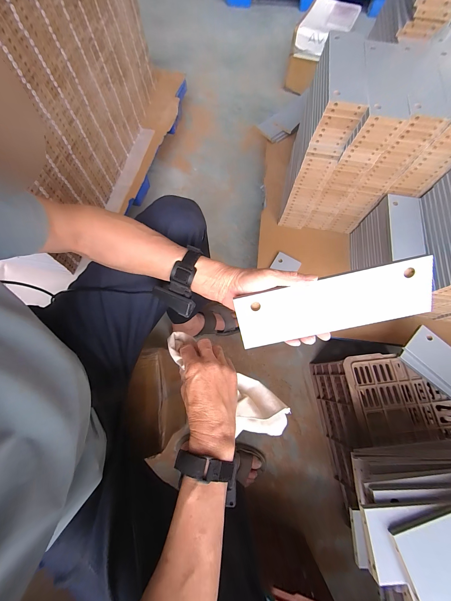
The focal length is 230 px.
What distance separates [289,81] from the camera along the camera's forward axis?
1.183 meters

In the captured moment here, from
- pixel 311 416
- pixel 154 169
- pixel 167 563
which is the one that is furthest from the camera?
pixel 154 169

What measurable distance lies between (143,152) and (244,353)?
2.802 ft

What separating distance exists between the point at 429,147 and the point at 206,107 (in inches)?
43.63

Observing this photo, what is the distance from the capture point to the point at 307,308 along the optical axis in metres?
0.329

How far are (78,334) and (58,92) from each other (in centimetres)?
60.5

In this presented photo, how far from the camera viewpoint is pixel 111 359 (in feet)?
1.455

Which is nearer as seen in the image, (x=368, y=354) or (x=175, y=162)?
(x=368, y=354)

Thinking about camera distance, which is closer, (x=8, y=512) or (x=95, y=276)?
(x=8, y=512)

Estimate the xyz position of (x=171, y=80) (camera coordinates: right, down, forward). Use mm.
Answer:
(-241, -979, 1013)

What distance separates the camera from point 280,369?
30.80 inches

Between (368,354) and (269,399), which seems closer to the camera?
(269,399)

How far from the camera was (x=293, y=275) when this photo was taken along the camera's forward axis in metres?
0.307

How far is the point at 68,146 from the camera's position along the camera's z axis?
2.017 ft

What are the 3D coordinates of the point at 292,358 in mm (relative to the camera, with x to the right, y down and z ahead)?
(232, 200, 786)

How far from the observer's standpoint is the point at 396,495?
0.337 meters

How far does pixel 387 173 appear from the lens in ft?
1.840

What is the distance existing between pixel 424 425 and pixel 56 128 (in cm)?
112.2

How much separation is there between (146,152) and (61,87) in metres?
0.326

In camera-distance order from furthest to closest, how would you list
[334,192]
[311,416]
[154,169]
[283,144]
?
1. [154,169]
2. [283,144]
3. [311,416]
4. [334,192]

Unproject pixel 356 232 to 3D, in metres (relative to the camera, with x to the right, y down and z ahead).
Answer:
(0.439, -0.227, 0.762)

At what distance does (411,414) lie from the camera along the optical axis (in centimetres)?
51.9

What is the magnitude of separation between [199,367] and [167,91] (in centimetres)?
120.4
